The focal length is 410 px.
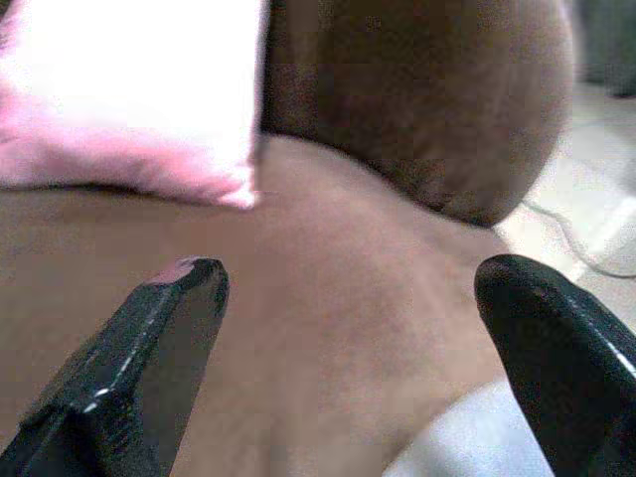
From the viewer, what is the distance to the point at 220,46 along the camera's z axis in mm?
407

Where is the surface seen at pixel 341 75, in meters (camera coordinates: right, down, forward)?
(0.027, -0.225, 0.552)

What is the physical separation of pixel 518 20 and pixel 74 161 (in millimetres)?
462

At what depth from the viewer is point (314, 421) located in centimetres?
27.1

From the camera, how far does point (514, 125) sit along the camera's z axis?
0.43 meters

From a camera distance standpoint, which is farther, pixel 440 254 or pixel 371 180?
pixel 371 180

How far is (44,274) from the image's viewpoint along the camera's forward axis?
307 millimetres

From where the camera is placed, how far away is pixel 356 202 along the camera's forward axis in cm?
47.5

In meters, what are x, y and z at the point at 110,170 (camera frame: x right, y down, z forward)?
(-0.199, -0.066, 0.383)

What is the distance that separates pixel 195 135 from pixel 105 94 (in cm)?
8.3

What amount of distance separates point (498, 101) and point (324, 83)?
245 mm

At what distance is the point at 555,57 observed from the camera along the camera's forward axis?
0.42 m

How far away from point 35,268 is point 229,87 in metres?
0.24

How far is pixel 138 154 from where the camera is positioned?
37.3 cm

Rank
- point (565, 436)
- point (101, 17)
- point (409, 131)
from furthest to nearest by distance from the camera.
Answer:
point (409, 131) → point (101, 17) → point (565, 436)

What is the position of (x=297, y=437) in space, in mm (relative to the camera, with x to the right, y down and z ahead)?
(-16, 128, 264)

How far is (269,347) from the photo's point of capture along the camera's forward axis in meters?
0.30

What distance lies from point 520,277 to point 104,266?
1.044ft

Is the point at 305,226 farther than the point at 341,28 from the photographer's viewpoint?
No

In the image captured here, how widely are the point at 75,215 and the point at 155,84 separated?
0.455 ft

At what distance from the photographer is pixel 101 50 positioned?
365 mm

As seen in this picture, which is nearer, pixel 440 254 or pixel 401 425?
pixel 401 425

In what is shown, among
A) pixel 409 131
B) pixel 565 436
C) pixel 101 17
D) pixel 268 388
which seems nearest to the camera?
pixel 565 436
